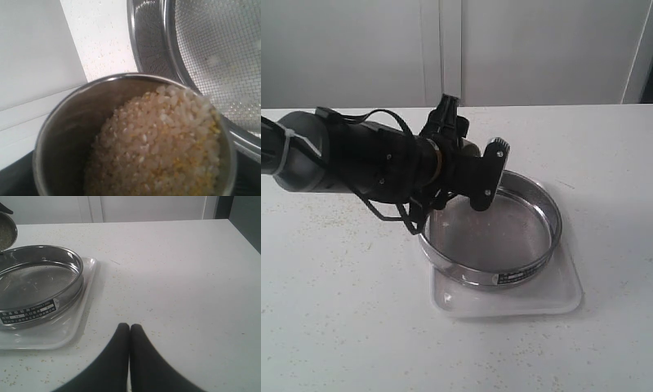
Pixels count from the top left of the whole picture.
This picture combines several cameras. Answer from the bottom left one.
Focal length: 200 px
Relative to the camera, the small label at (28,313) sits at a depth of 12.5 inches.
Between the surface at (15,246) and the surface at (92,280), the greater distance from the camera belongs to the surface at (15,246).
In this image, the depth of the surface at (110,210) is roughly 34.2 inches.
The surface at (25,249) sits 18.1 inches from the camera.
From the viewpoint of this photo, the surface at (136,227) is 25.9 inches away.
